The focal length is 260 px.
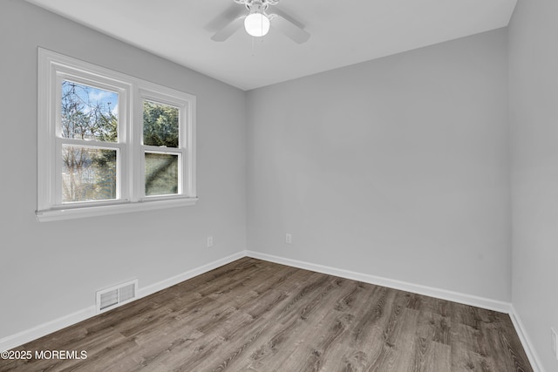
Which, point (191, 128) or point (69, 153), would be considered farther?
point (191, 128)

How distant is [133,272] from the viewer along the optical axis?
268 cm

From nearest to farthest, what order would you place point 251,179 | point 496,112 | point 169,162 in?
1. point 496,112
2. point 169,162
3. point 251,179

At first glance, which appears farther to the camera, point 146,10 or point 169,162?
point 169,162

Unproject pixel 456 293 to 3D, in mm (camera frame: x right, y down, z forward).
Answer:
(1760, 1064, 2592)

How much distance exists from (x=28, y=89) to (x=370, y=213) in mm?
3348

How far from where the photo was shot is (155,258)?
288 centimetres

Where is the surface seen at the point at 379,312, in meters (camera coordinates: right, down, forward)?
(0.94, 1.18, 2.43)

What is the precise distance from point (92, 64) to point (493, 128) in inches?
145

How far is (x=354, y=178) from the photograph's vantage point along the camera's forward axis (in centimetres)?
316

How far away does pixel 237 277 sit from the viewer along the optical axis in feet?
10.8

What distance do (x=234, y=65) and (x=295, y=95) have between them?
90 cm

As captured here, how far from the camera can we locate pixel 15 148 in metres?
1.95

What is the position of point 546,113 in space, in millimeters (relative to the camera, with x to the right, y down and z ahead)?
(1572, -426, 1537)

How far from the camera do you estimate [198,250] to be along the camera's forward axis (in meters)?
3.37

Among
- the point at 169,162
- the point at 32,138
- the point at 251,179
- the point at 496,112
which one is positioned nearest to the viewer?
the point at 32,138

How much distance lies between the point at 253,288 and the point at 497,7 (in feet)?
11.2

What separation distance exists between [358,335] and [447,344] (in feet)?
2.10

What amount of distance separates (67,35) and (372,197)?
3.31m

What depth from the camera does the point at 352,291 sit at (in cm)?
287

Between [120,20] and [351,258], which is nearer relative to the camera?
[120,20]

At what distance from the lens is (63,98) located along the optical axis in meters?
2.26

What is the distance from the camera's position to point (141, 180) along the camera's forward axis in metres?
2.79
